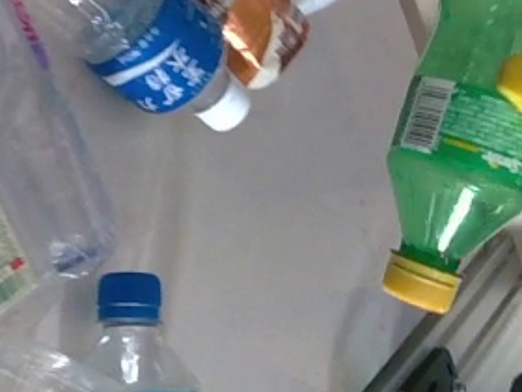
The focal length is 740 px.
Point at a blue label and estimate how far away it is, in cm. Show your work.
Position in the image: (174, 58)
Opposite edges: (127, 98), (204, 12)
Size in the image = √((204 − 127)² + (98 − 12)²) = 115 px
Real size ≈ 5.9 cm
Depth = focal length × real size / size in the image = 740 × 5.9 / 115 = 38.0 cm
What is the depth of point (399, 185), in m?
0.311
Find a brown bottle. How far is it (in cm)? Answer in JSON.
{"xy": [265, 27], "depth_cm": 42.2}
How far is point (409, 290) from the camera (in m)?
0.310
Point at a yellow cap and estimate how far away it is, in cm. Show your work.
Position in the image: (424, 286)
Opposite edges: (387, 272), (453, 297)
Size in the image = √((453 − 387)² + (297 − 272)²) = 71 px
Real size ≈ 2.9 cm
Depth = focal length × real size / size in the image = 740 × 2.9 / 71 = 30.2 cm
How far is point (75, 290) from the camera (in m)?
0.357
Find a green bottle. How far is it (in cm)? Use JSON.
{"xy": [465, 155], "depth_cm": 29.3}
